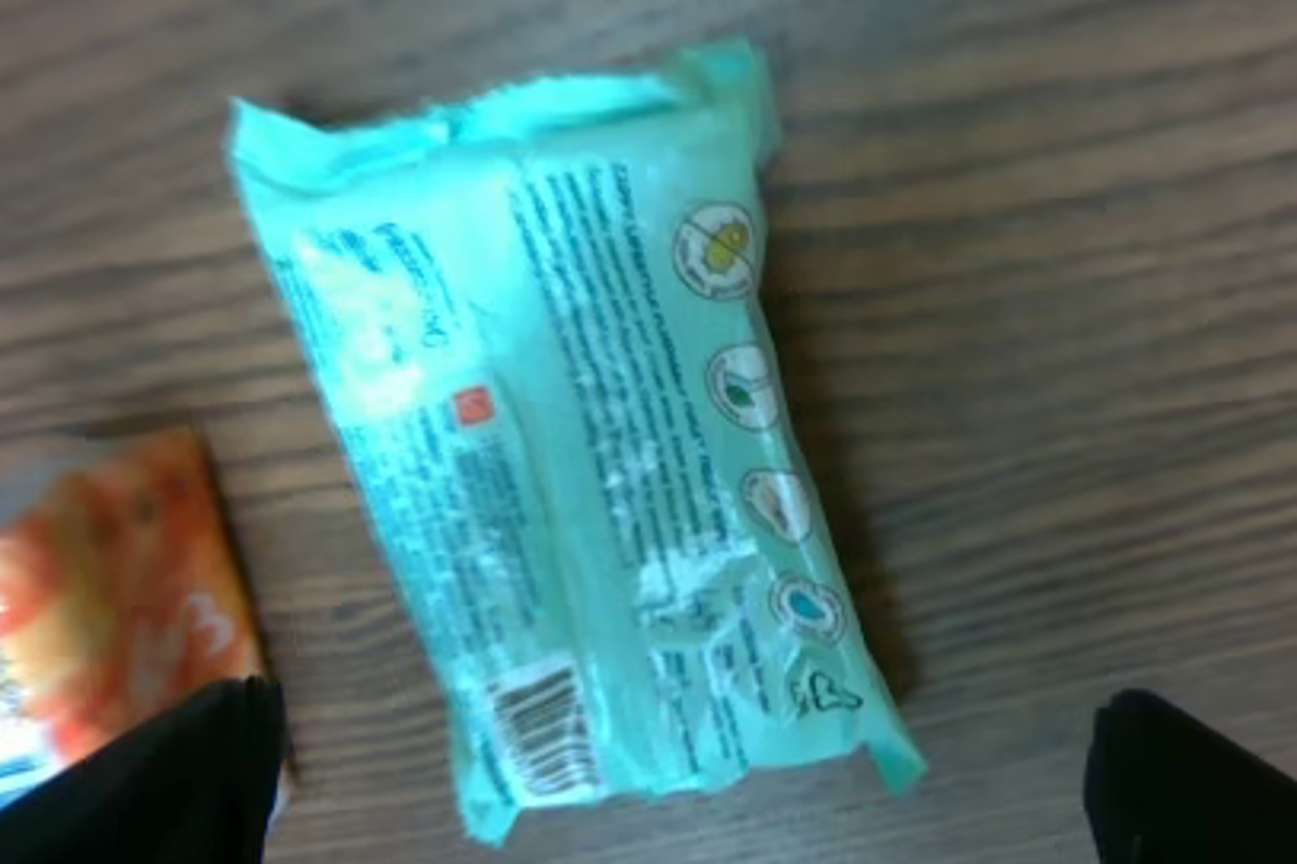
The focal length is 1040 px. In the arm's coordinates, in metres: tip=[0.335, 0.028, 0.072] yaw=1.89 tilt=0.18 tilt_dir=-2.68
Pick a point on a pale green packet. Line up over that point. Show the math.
Pale green packet: pixel (511, 237)
Going straight down, the gripper lands at: (700, 504)
Error right in the picture ≈ -0.026 m
Error up in the picture ≈ 0.038 m
Picture right, in the arm's axes = (cos(yaw), sin(yaw)) = (cos(1.89), sin(1.89)) = (-0.314, 0.949)
Picture up, in the arm's axes = (-sin(yaw), cos(yaw)) = (-0.949, -0.314)
Move = error right * picture right + error up * picture up = -0.026 * (-0.314, 0.949) + 0.038 * (-0.949, -0.314) = (-0.028, -0.037) m
Target = tip + move = (0.335, 0.028) + (-0.028, -0.037) = (0.307, -0.009) m
Distance to move = sqrt((-0.028)^2 + (-0.037)^2) = 0.046 m
Lined up already (within 0.02 m)? 0.046 >= 0.02, so no
